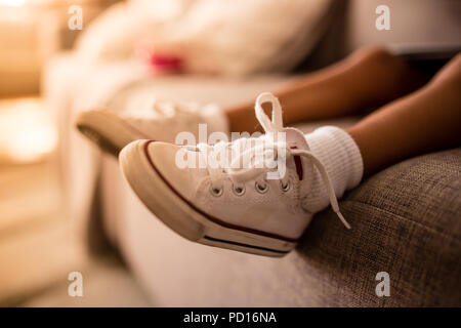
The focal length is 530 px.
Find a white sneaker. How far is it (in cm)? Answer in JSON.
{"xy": [231, 190], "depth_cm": 42.3}
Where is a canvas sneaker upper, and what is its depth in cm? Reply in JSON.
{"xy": [253, 179], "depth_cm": 42.8}
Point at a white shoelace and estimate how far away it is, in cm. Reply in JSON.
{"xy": [256, 170], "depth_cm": 41.7}
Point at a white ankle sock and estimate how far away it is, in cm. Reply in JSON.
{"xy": [334, 164], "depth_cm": 43.8}
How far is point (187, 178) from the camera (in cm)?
41.8
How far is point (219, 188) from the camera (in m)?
0.419
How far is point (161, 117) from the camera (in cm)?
54.1
